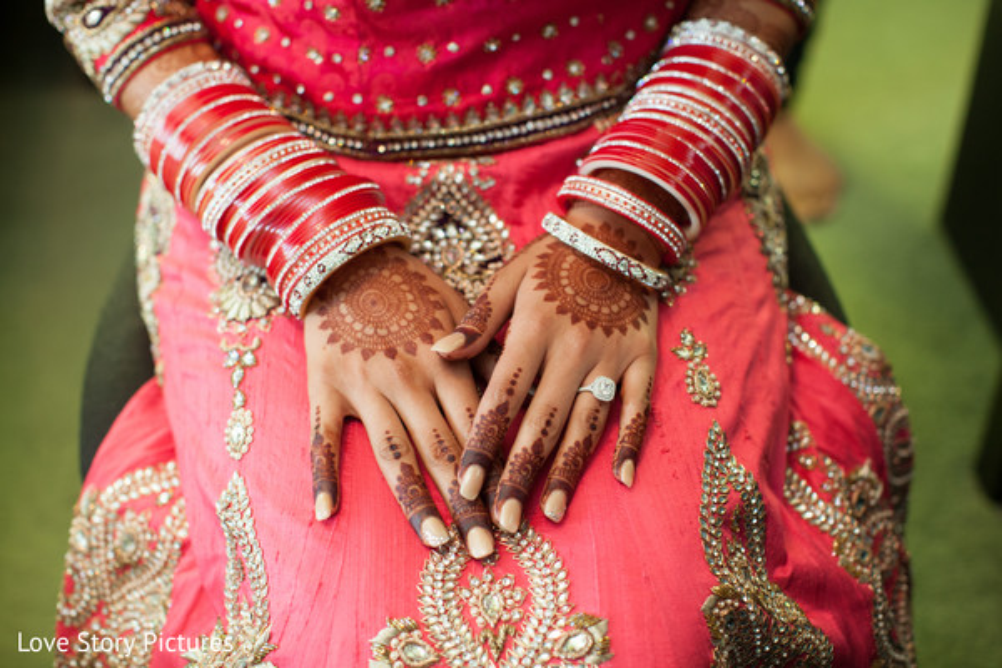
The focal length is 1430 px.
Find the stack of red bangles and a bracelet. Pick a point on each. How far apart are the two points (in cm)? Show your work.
Stack of red bangles: at (258, 179), depth ≈ 74.4 cm
Bracelet: at (605, 254), depth ≈ 73.9 cm
Gap across the image ≈ 18.4 cm
Depth gap = 74.4 - 73.9 = 0.5 cm
Distance = √(gap across the image² + depth gap²) = √(18.4² + 0.5²) = 18.4 cm
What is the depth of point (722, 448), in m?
0.721
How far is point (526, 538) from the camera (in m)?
0.684
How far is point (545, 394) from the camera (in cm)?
71.2
